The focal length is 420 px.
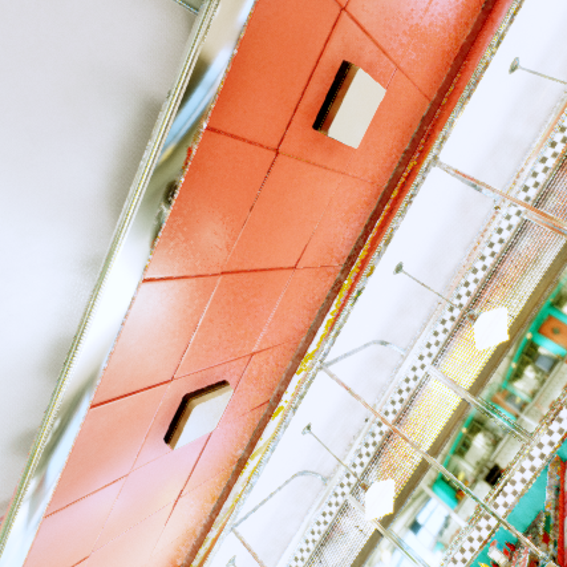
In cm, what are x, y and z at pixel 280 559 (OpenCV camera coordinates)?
(1, 358, 612)

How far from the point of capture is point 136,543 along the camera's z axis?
3328mm

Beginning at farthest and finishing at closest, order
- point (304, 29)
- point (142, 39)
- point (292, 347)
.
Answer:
point (292, 347), point (304, 29), point (142, 39)

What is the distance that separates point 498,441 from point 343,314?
2.65 metres

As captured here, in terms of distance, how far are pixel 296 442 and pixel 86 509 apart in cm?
254

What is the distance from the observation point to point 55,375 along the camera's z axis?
1598 millimetres

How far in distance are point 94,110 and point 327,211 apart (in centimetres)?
164

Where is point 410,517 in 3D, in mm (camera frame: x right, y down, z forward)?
(1507, 2666, 5178)

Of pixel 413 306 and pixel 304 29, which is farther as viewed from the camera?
pixel 413 306

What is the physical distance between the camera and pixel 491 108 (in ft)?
11.2

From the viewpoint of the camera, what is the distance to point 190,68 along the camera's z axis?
1.12m

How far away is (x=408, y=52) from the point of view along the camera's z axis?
2199mm

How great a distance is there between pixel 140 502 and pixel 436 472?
3362mm

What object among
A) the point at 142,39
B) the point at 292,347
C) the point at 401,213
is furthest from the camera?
the point at 292,347

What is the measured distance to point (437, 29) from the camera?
2.27 m

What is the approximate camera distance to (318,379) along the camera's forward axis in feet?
13.2

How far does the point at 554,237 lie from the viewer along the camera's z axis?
3964mm

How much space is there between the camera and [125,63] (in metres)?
1.09

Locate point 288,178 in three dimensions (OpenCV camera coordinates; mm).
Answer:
(32, -531, 2075)

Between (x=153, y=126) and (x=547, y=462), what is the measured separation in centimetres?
478

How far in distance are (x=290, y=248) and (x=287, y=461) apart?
3.15 meters

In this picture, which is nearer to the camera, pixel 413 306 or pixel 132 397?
pixel 132 397

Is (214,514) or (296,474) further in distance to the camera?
(296,474)
